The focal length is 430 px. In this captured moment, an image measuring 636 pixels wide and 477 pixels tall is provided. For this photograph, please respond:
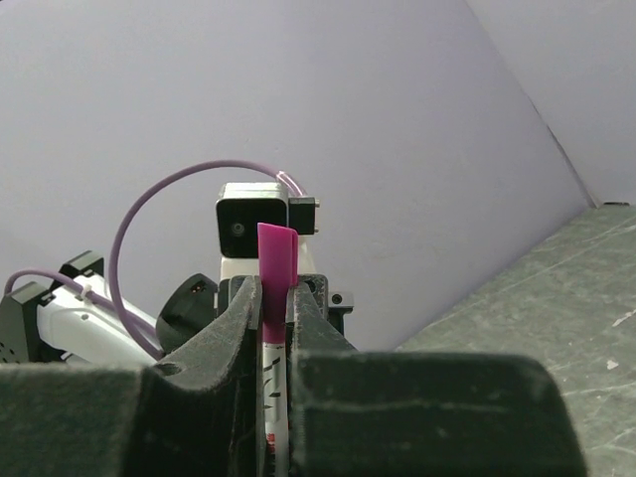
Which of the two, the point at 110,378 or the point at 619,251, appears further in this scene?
the point at 619,251

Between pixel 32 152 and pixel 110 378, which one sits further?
pixel 32 152

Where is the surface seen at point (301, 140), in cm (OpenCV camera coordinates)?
(-3.0, -17.2, 75.6)

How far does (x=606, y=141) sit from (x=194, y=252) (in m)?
0.71

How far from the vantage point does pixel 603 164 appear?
74.5cm

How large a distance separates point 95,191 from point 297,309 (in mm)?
729

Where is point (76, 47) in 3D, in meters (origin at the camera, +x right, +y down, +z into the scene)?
(-0.409, -0.323, 0.703)

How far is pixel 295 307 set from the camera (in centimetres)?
11.6

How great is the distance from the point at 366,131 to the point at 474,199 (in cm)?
23.5

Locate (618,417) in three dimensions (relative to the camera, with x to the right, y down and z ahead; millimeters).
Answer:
(282, 169, 415)

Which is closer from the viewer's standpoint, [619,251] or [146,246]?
[619,251]

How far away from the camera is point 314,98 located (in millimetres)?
752

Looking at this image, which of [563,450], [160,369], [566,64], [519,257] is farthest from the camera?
[519,257]

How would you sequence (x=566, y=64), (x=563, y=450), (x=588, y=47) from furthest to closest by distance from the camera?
(x=566, y=64), (x=588, y=47), (x=563, y=450)

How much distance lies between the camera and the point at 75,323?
1.198 ft

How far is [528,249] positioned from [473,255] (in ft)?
0.35

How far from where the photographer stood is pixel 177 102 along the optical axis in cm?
72.8

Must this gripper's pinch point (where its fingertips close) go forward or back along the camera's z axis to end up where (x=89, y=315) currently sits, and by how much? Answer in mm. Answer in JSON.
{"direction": "forward", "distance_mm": 219}

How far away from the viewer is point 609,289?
580 millimetres

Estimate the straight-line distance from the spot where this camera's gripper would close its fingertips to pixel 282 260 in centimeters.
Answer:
1.3

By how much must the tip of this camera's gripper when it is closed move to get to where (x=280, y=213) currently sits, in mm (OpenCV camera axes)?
(-9, -33, 102)

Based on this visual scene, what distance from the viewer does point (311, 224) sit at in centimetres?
26.8

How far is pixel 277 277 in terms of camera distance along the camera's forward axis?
5.64 inches

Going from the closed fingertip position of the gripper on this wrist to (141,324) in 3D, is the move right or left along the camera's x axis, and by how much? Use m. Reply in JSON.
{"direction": "left", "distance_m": 0.144}

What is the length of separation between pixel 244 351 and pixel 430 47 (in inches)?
31.17

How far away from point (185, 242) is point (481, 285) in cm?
54.1

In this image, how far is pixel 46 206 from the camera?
0.72 metres
